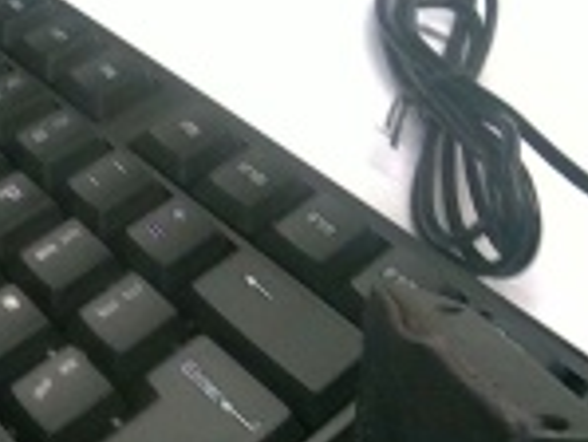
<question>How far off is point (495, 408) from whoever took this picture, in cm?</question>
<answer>It's 7.8 cm away.</answer>
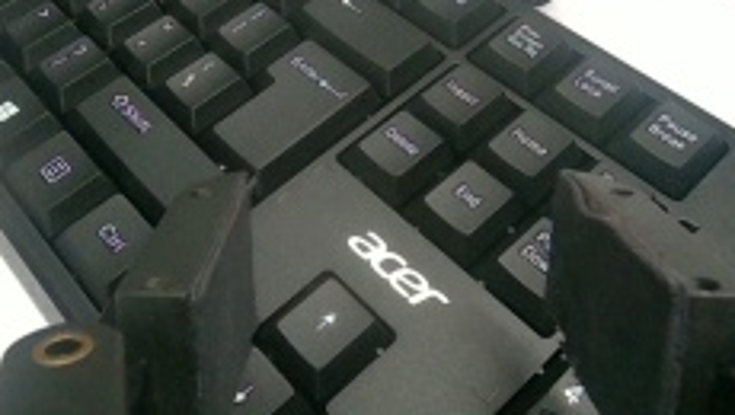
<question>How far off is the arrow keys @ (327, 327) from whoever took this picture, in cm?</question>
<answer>It's 12.6 cm away.</answer>
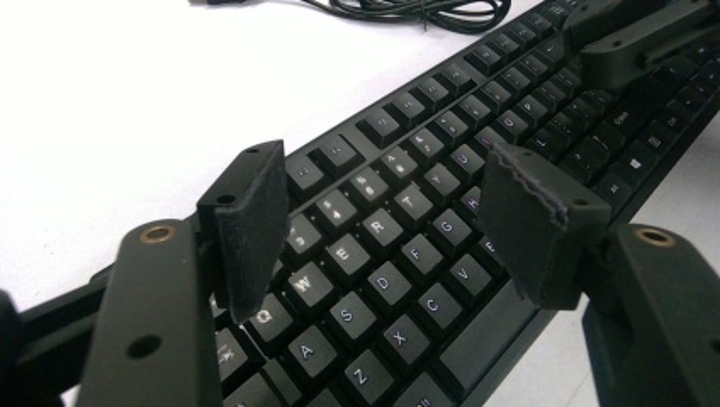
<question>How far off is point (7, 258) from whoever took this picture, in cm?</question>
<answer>It's 14.9 cm away.</answer>
